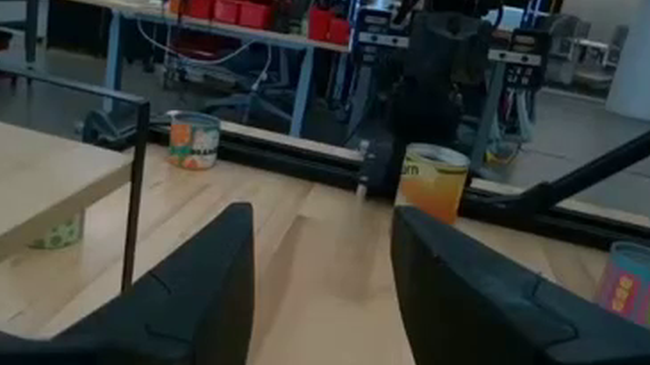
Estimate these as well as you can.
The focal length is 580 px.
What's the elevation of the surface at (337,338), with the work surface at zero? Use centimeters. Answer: Its height is 0.0 cm.
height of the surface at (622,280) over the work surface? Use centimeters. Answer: Its height is 3.3 cm.
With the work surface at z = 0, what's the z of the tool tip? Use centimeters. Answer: The tips are 21.2 cm up.
